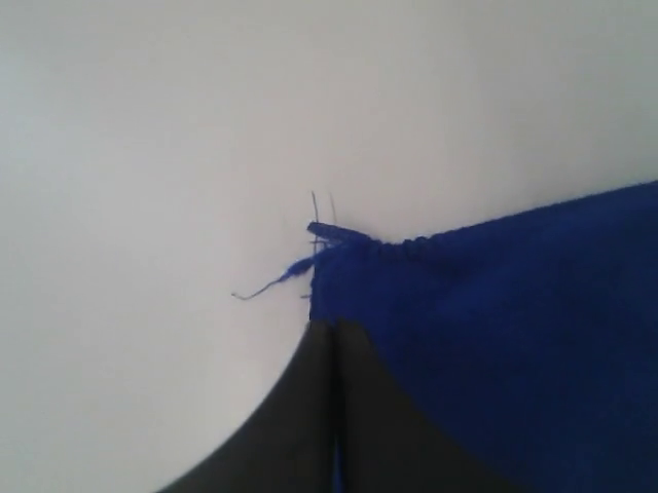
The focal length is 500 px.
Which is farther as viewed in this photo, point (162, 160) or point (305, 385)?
point (162, 160)

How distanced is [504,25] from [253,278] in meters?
0.14

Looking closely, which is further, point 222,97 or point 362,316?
point 222,97

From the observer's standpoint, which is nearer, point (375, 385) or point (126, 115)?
point (375, 385)

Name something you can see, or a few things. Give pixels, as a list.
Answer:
- towel (513, 338)
- loose thread (271, 283)

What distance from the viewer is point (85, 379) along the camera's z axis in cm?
18.6

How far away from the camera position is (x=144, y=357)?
0.18m

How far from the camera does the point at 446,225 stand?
7.02 inches

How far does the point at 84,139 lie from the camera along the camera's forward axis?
22.5 centimetres

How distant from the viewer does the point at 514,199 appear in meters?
0.18

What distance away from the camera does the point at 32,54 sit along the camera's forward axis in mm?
251

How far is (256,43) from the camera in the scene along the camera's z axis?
8.85 inches

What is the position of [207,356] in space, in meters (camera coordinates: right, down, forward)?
(-0.043, 0.047, 0.180)

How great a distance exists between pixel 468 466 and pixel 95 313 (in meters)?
0.17

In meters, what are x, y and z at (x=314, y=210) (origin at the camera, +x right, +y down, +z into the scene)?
(-0.005, -0.005, 0.191)

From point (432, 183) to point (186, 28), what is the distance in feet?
0.46

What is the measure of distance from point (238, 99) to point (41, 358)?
0.13 metres

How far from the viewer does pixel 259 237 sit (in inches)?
7.55
